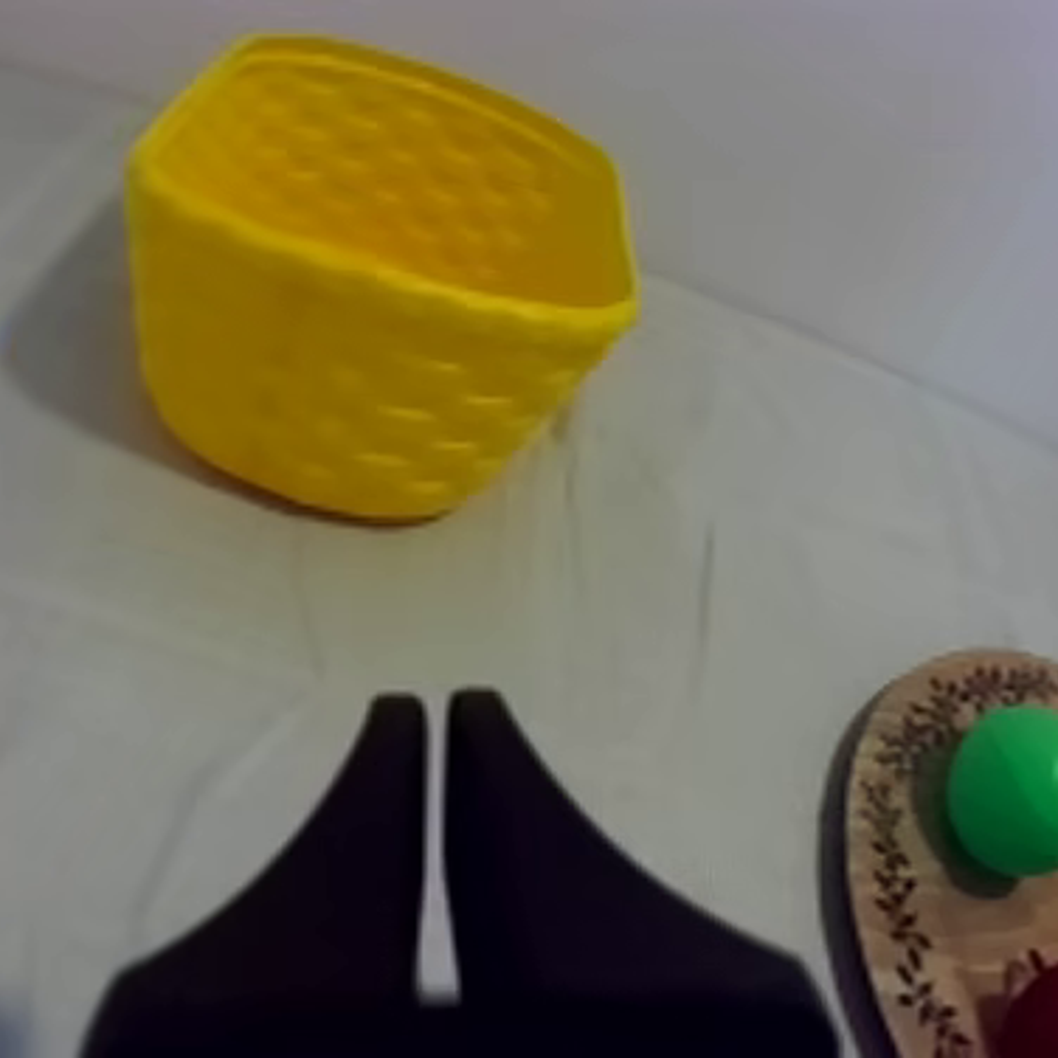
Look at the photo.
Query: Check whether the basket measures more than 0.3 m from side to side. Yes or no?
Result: No
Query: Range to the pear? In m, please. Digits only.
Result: 0.361
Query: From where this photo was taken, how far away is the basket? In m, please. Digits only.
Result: 0.349
